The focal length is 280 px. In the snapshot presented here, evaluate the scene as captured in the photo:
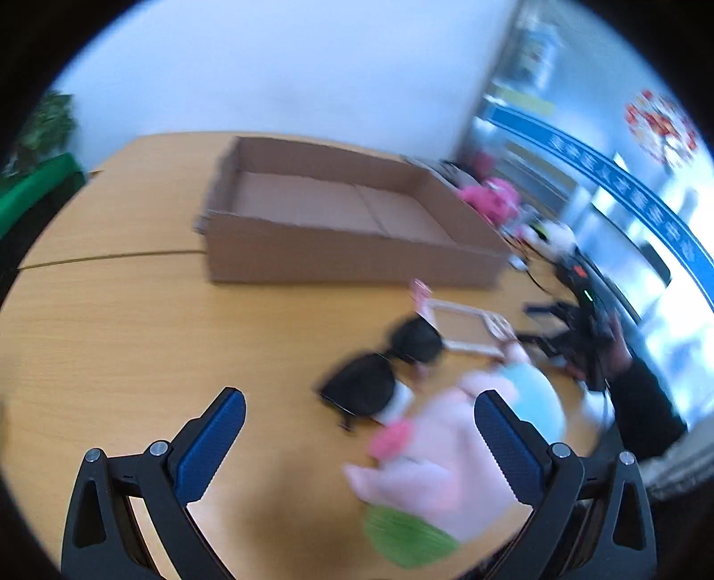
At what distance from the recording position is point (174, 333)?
0.778ft

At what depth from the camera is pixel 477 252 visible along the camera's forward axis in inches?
14.54

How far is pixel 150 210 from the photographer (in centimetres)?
35.4

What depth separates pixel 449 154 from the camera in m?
1.124

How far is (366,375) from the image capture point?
8.85 inches

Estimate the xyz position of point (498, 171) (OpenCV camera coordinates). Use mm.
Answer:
(630, -610, 1001)

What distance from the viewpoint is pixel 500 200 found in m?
0.676

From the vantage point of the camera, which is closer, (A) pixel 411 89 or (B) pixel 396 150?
(A) pixel 411 89

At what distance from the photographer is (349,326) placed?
0.315 m

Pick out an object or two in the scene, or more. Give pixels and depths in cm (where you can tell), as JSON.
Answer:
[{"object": "clear phone case", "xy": [464, 330]}, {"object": "open cardboard box", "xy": [338, 249], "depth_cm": 30.3}]

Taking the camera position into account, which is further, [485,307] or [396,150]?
[396,150]

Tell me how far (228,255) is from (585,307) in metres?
0.457

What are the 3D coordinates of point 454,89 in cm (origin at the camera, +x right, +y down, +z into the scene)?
(41.8, -94.8, 85.5)

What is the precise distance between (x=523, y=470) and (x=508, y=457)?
0.036 ft

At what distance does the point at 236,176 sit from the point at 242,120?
1.733ft

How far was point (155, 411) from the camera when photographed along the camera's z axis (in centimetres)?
17.9

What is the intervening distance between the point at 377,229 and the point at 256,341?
30.9cm

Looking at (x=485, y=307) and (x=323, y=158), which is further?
(x=323, y=158)
